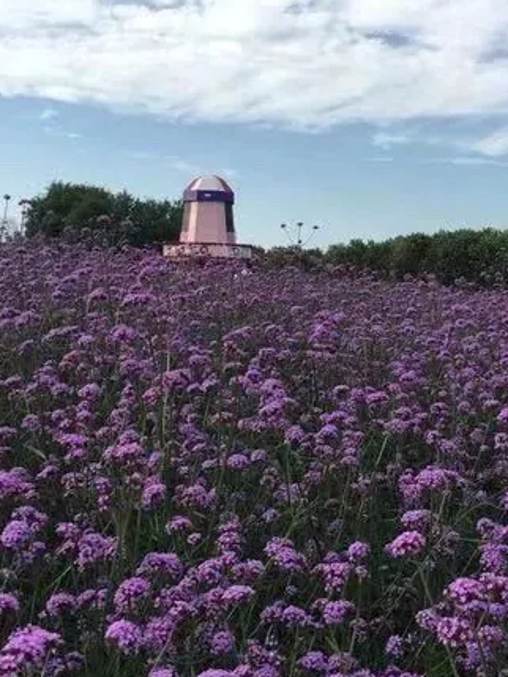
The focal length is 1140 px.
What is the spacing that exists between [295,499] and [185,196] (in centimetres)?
1983

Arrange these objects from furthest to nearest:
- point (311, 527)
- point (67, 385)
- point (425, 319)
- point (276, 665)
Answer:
point (425, 319)
point (67, 385)
point (311, 527)
point (276, 665)

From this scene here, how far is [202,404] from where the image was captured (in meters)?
6.72

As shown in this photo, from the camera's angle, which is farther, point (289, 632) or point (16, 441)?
point (16, 441)

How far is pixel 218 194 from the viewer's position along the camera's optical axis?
24.0 meters

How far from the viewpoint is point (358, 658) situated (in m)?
4.31

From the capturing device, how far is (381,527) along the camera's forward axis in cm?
550

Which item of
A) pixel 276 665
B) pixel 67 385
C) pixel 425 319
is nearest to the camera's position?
pixel 276 665

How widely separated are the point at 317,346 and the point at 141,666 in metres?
3.78

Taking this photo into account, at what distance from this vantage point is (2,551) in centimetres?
428

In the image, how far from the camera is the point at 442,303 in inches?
465

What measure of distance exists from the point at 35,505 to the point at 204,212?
19.2 metres

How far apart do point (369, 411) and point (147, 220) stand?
70.0 ft

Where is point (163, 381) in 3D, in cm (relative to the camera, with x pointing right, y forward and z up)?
(-46, 584, -22)

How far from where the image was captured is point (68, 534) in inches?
176

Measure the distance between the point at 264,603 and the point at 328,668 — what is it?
108 cm

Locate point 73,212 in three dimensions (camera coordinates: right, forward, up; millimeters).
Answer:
(-3994, 25150, 2793)

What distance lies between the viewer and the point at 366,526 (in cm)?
532

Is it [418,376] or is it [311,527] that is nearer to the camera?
[311,527]

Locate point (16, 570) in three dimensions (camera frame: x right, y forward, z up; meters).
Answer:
(-0.84, 4.10, -0.82)

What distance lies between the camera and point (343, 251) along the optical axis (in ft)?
86.1

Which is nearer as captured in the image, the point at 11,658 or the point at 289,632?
the point at 11,658

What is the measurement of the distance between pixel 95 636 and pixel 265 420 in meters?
1.82
